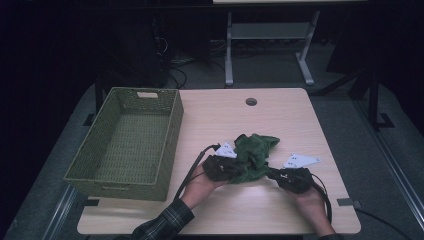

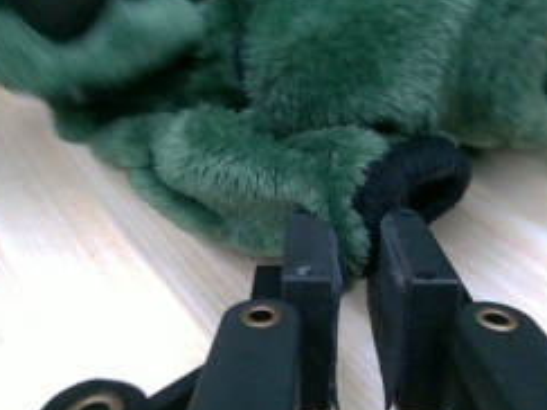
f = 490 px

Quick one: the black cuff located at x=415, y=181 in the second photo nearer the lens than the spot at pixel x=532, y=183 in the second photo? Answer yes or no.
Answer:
Yes
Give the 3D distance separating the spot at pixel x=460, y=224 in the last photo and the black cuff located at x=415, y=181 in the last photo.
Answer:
Around 5.2 cm
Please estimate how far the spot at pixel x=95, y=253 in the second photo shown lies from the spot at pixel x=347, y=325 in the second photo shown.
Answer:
Around 8.0 cm
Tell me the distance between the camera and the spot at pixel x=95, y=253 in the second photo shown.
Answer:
Around 15.1 cm
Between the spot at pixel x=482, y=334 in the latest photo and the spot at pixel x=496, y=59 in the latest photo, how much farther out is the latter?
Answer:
Around 6.7 cm
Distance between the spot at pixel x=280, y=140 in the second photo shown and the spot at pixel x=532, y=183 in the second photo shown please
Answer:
Around 9.1 cm
